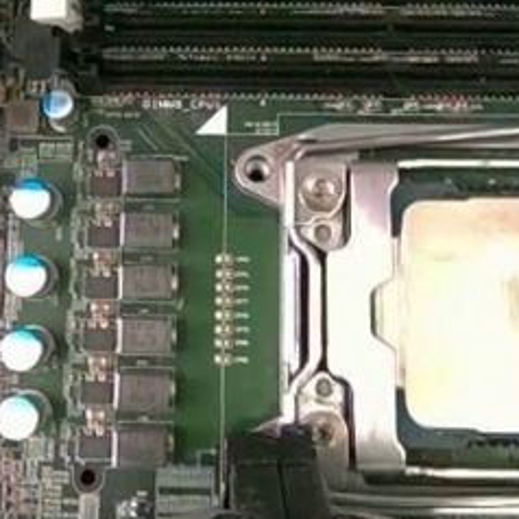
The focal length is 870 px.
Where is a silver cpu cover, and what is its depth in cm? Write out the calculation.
Pixel: (502, 319)
Opposite edges: (498, 127), (512, 509)
Span in the image = sqrt((512 - 498)**2 + (509 - 127)**2) = 382 px
Physical span ~ 7.3 cm
Distance = focal length * physical span / span in the image = 870 * 7.3 / 382 = 16.6 cm
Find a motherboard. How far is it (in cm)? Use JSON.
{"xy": [38, 216], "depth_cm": 16.9}
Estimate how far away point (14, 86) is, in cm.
18.2
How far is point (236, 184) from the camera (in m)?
0.176
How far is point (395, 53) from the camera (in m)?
0.181
